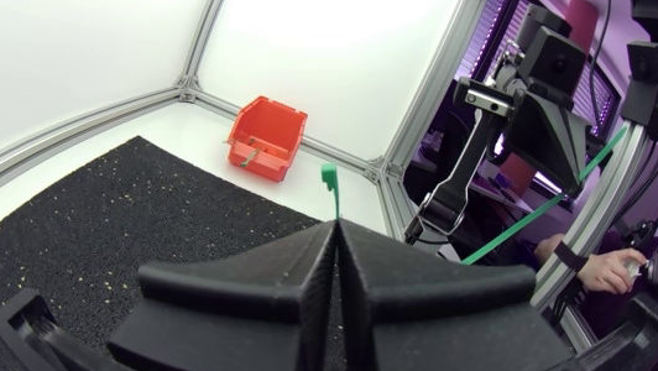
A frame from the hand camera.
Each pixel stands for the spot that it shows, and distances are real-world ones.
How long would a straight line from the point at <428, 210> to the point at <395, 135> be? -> 16.1 inches
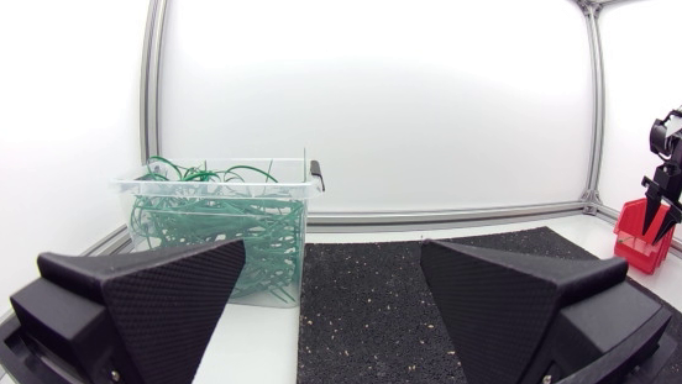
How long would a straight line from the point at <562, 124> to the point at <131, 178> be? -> 42.1 inches
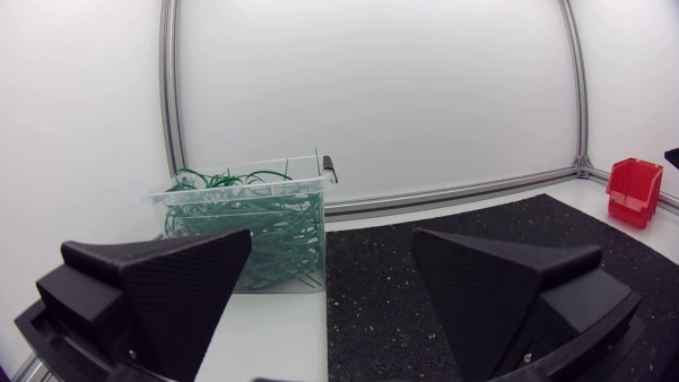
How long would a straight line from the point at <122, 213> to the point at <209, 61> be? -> 16.5 inches
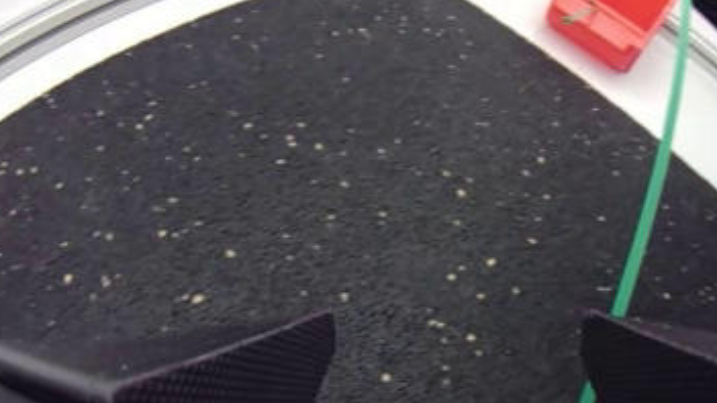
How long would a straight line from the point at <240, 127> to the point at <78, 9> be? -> 9.8 inches
